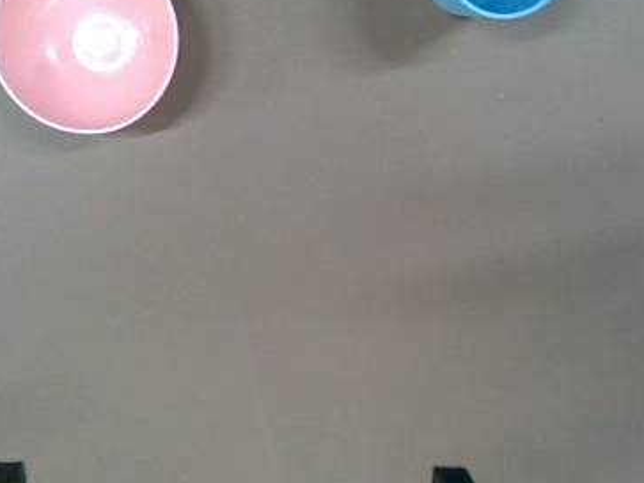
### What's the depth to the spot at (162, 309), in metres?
Its depth is about 0.574 m.

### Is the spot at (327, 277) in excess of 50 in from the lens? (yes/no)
No.

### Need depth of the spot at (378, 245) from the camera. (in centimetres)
I'd say 57.5 cm.

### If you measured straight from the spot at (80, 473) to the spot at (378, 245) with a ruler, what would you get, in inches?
My estimate is 13.1 in.

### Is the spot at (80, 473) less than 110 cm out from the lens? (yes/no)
Yes.

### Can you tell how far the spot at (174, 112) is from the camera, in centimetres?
Approximately 54.3 cm.

